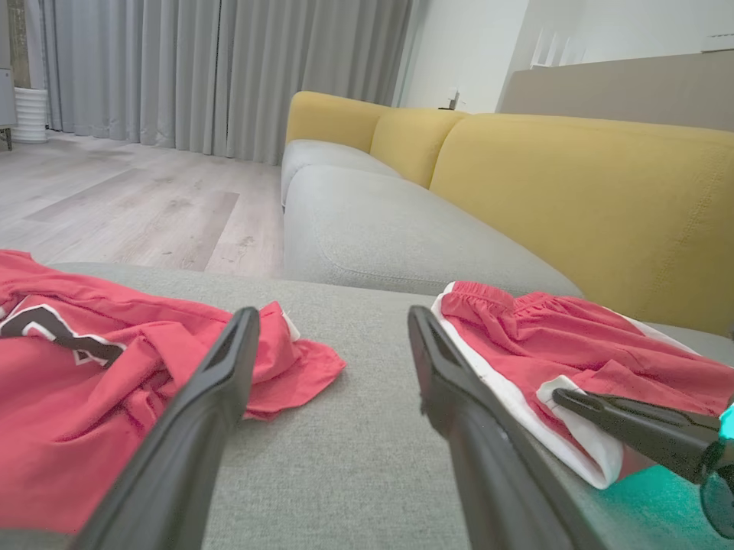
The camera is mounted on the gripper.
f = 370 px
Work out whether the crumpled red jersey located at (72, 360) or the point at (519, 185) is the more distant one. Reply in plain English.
Of the pair the crumpled red jersey located at (72, 360) and the point at (519, 185), the one farther out is the point at (519, 185).
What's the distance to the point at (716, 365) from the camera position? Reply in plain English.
In camera coordinates, the point at (716, 365) has a depth of 0.350 m.
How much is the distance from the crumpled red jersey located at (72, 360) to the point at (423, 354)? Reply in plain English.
Taking depth into account, the crumpled red jersey located at (72, 360) and the point at (423, 354) are 0.208 m apart.
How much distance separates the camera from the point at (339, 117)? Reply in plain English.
Measured from the camera, the point at (339, 117) is 2.691 m away.
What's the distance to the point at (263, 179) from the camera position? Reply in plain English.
The distance between the lens and the point at (263, 179) is 2.821 m.
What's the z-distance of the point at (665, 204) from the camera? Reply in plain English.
The point at (665, 204) has a depth from the camera of 0.707 m.
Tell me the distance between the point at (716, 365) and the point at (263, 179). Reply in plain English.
The distance from the point at (716, 365) to the point at (263, 179) is 2.828 m.
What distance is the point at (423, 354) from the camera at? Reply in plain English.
The camera is separated from the point at (423, 354) by 0.092 m.
